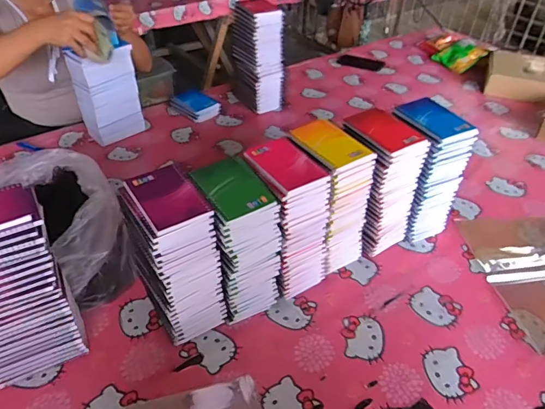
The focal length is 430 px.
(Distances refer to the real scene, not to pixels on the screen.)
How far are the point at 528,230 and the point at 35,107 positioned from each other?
4.420 ft

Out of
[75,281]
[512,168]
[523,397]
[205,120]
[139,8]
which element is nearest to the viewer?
[523,397]

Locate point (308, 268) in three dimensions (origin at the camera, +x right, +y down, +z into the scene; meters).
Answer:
(0.066, 0.117, 0.789)

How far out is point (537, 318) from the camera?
0.778 m

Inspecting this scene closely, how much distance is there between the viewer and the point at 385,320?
2.499 ft

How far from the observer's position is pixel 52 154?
932 mm

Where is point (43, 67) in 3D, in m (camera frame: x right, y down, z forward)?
(-0.650, -0.389, 1.229)

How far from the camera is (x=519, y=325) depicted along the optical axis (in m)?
0.768

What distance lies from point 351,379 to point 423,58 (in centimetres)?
134.9

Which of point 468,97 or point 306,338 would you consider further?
point 468,97

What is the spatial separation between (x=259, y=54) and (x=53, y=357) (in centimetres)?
90.8

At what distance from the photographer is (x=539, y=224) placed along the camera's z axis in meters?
0.958

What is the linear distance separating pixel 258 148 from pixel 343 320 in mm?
336

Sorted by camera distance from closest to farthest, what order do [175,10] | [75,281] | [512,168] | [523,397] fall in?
1. [523,397]
2. [75,281]
3. [512,168]
4. [175,10]

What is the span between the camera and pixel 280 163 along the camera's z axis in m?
0.704

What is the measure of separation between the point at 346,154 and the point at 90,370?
53.5cm

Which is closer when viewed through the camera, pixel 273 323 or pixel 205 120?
pixel 273 323

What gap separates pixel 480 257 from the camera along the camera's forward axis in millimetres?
883

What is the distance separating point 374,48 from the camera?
1738 millimetres

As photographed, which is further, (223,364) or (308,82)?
(308,82)

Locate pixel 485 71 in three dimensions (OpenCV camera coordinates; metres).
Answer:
(0.728, -0.455, 1.479)

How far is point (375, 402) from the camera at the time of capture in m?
0.654

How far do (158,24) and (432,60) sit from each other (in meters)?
1.383
